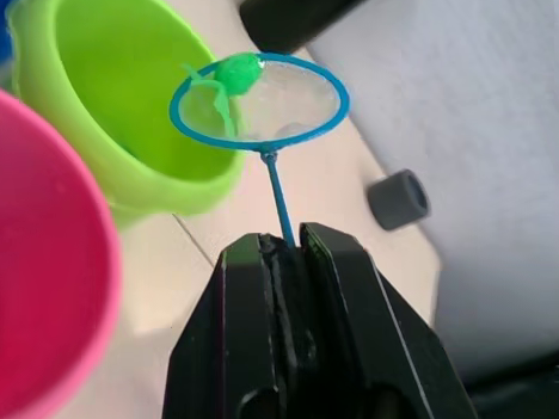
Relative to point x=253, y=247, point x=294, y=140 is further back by 10.5 cm.
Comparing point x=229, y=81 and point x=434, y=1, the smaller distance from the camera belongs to point x=229, y=81.
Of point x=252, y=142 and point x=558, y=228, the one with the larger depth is point x=558, y=228.
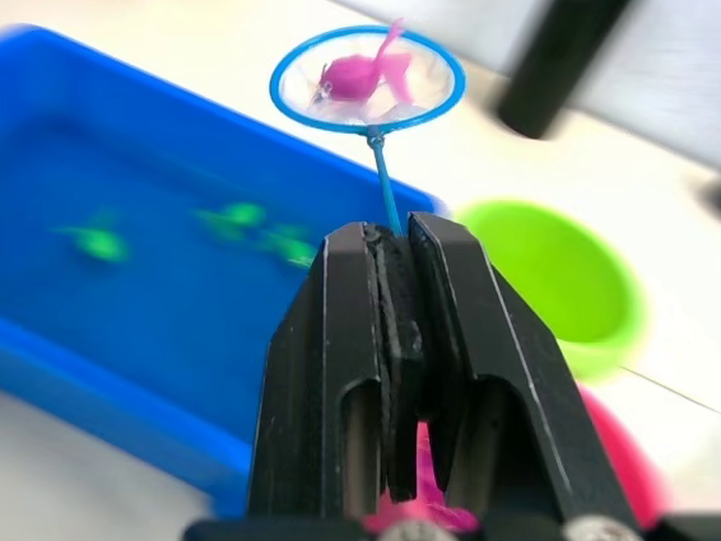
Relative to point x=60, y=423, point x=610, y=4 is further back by 23.1 cm.
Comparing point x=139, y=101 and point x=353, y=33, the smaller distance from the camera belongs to point x=353, y=33.
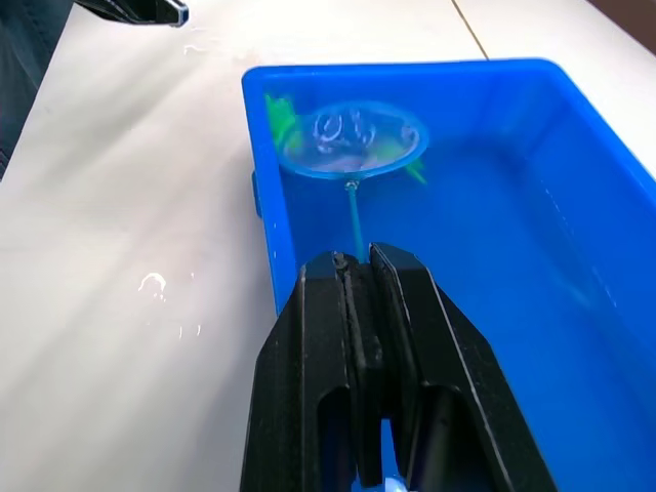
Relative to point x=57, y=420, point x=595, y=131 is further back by 4.3 cm.
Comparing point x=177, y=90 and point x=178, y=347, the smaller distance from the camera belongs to point x=178, y=347.
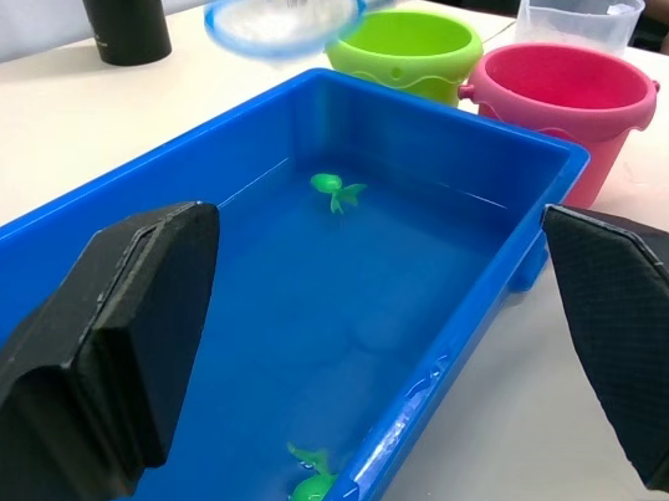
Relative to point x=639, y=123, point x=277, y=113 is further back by 5.1 cm.
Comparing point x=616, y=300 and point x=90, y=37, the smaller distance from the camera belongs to point x=616, y=300.
